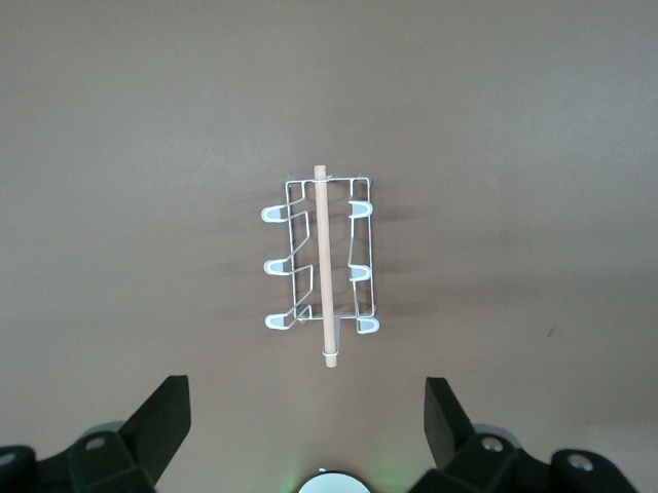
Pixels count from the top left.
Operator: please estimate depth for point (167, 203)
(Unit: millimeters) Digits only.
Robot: 658
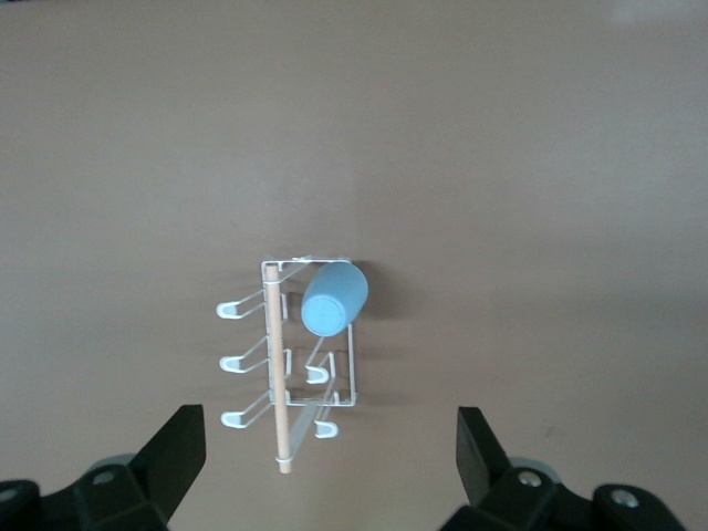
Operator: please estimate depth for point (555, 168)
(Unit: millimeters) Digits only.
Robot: 596
